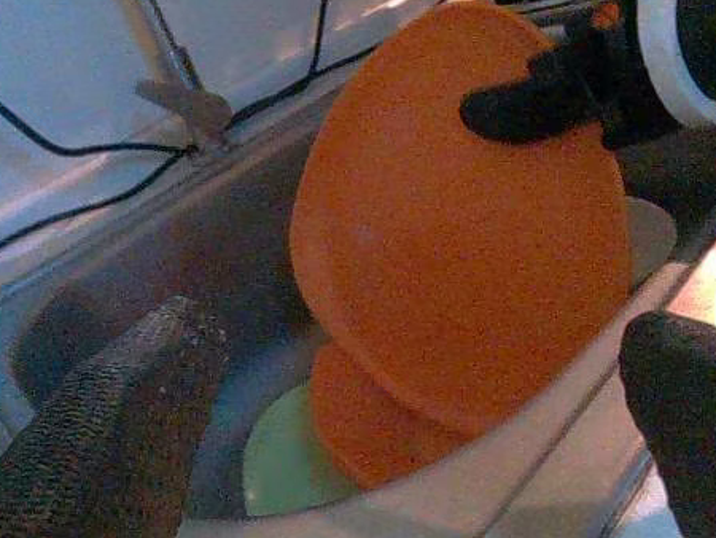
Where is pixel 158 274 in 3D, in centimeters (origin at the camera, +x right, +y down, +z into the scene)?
(-14.4, 0.5, 46.3)

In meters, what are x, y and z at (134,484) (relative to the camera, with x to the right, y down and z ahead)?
(-0.025, 0.024, 0.072)

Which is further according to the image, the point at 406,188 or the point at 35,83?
the point at 35,83

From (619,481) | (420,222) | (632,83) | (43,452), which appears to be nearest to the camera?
(43,452)

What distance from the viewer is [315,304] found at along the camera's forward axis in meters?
0.429

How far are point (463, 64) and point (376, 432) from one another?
0.721 feet

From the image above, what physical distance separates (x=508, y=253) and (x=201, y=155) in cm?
29.1

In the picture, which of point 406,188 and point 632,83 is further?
point 406,188

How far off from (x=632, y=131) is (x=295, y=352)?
327 mm

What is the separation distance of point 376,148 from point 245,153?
16.5 centimetres

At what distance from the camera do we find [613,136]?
10.79 inches

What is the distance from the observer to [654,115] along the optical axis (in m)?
0.258

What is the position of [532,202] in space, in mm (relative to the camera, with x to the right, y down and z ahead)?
(91, -34, 333)

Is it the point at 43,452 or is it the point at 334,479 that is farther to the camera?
the point at 334,479

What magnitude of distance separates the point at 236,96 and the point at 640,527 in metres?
0.536

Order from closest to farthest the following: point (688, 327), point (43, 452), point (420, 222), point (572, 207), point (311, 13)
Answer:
point (43, 452)
point (688, 327)
point (572, 207)
point (420, 222)
point (311, 13)

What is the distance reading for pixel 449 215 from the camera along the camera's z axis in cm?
37.1

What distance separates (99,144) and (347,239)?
24.9cm

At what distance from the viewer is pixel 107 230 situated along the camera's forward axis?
0.469 m

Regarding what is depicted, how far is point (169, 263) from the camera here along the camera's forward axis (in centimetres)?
46.9

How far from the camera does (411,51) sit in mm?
358

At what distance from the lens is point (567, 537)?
14.7cm

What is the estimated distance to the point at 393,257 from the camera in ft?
1.310
